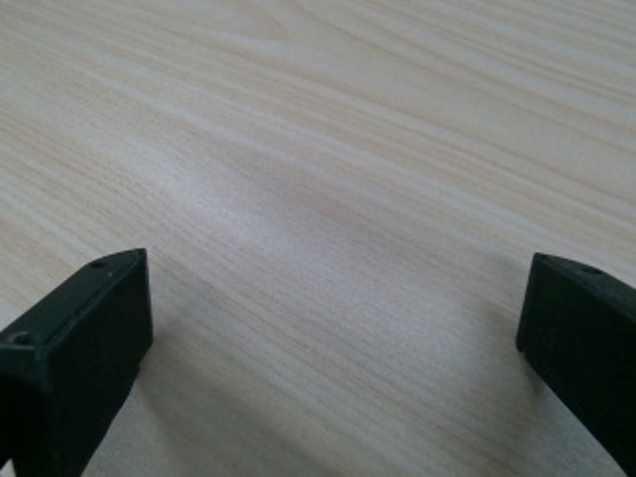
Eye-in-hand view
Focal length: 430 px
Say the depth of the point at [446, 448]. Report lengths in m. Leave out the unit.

0.092

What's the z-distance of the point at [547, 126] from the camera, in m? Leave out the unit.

0.137

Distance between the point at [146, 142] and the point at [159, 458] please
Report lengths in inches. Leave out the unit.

3.4

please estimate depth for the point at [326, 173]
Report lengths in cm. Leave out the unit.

12.4

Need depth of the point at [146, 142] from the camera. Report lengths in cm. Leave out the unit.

12.6

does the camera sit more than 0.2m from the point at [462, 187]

No.

